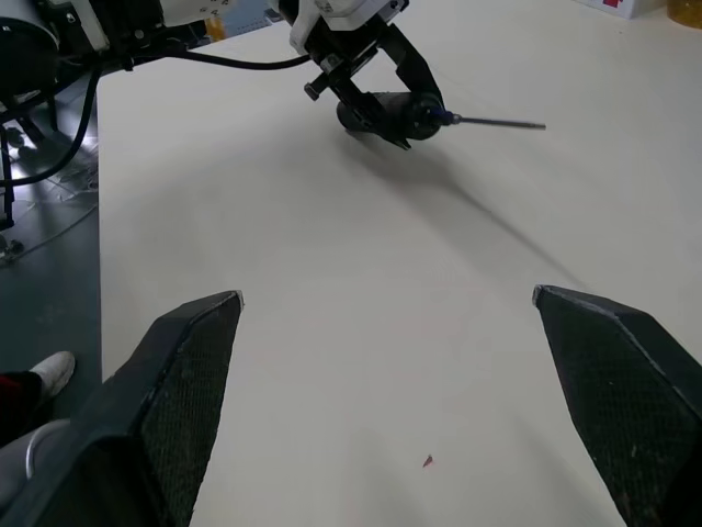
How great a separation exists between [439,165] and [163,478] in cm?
35.0

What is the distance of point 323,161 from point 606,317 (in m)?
0.348

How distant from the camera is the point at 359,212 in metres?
0.349

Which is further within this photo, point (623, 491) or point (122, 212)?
point (122, 212)

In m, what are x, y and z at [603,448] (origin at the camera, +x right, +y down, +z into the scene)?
(0.045, 0.032, 0.075)

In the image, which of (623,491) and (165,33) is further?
(165,33)

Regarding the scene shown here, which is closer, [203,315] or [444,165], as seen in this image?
[203,315]

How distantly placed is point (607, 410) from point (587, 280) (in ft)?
0.748

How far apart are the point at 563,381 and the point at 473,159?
309 mm

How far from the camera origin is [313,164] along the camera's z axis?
40.0cm

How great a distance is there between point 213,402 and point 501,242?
26.6 cm

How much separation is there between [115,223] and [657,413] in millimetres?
421

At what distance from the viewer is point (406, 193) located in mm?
355

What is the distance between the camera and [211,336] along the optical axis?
0.081m

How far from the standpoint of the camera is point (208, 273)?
329 millimetres

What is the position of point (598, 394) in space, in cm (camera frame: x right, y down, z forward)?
(4.5, 2.3, 7.7)

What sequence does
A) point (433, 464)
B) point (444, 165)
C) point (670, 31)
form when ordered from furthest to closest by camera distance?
point (670, 31) > point (444, 165) > point (433, 464)

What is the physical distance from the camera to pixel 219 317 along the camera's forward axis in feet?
0.283

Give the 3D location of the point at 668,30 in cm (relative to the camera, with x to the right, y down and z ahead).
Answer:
(36.6, -26.8, 48.6)

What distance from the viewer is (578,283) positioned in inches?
10.77

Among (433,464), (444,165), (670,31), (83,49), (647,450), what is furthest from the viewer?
(670,31)

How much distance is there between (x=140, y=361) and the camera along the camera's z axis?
6.6 cm

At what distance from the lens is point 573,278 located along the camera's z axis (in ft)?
0.909
